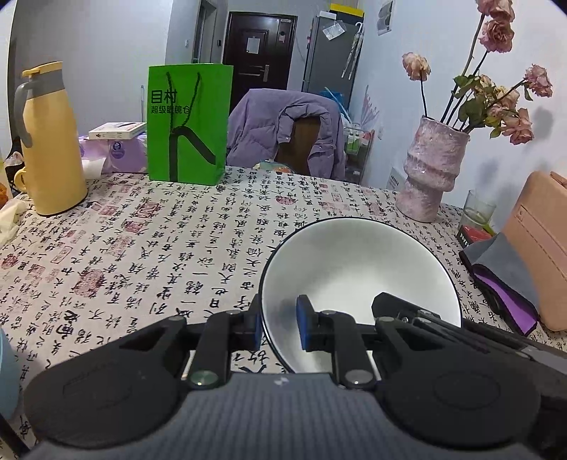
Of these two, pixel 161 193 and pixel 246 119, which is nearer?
pixel 161 193

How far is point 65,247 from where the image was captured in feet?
1.12

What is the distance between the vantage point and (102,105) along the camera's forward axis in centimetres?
228.4

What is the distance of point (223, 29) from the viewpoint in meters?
3.58

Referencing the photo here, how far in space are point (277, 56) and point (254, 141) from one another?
3.91 metres

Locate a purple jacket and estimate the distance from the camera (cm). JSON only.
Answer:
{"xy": [284, 131], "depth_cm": 116.5}

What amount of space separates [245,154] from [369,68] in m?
1.87

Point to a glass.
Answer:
(478, 209)

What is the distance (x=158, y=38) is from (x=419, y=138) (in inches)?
110.39

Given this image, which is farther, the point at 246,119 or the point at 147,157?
the point at 246,119

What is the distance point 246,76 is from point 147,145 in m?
4.49

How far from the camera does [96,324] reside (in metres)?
0.26

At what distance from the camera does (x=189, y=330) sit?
92 millimetres

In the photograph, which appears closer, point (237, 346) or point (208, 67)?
point (237, 346)

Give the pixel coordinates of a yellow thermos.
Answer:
(50,142)

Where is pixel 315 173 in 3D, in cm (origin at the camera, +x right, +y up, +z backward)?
(15.4, 29.1, -121.4)

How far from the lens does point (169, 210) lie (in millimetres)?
483

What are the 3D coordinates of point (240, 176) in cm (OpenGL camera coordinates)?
(-10.6, 15.0, -65.4)

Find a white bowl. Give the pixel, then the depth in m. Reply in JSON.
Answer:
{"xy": [354, 269], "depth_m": 0.177}

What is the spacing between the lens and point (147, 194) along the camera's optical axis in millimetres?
514

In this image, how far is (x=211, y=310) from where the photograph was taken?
31.1cm

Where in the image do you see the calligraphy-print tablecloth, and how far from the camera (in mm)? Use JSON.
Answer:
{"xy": [142, 255], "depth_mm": 371}

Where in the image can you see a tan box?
(542, 241)
